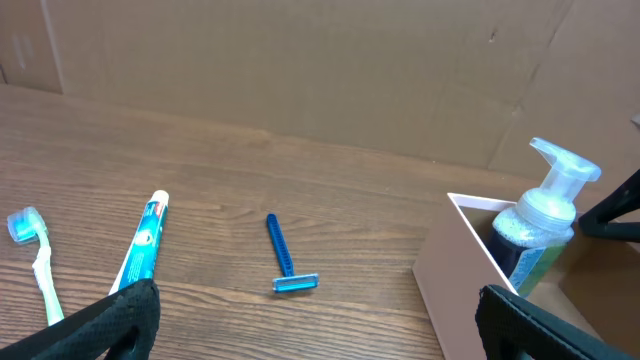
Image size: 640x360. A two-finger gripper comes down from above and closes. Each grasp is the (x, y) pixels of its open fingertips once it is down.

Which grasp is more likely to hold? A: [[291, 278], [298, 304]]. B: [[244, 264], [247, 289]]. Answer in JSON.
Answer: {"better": "A", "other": "misses"}

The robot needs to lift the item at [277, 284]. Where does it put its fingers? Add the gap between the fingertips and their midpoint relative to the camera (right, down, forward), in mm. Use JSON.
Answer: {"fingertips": [[256, 295], [330, 287]], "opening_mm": 71, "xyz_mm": [-25, 102, 300]}

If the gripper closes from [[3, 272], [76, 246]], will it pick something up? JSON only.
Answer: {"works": true}

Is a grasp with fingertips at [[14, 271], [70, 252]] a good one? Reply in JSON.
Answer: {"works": true}

